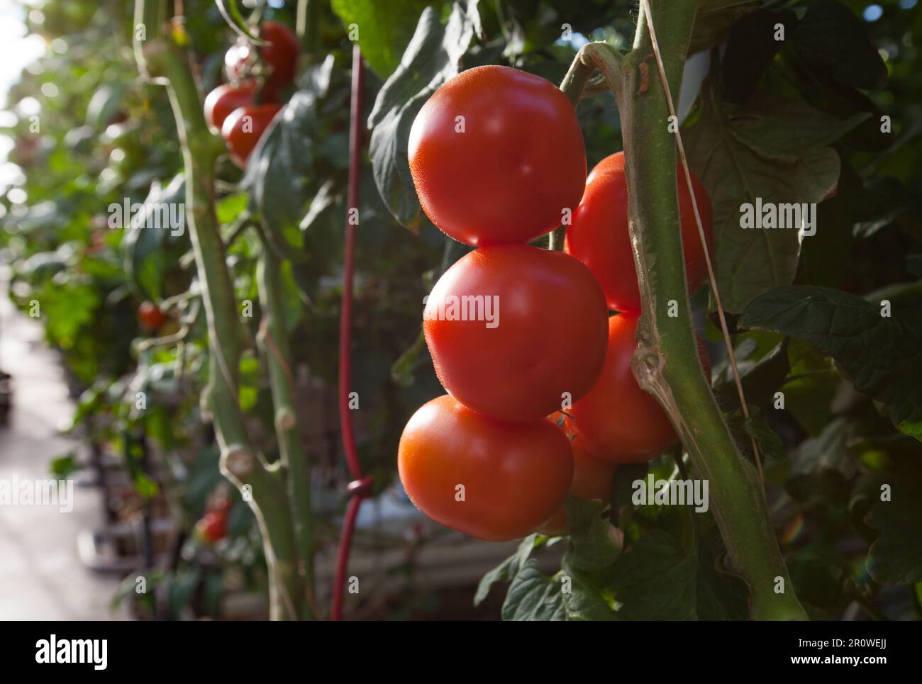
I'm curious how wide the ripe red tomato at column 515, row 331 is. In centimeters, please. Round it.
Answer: That'd be about 7 cm.
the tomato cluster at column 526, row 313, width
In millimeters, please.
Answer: About 115 mm across.
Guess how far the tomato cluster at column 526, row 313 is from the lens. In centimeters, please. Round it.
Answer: I'd say 47 cm.
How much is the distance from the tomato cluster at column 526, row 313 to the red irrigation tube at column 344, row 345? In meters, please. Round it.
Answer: My estimate is 0.20 m.
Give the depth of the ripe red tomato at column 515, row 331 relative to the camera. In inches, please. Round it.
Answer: Approximately 19 in.
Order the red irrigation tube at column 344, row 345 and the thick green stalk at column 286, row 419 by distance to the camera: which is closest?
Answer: Closer: the red irrigation tube
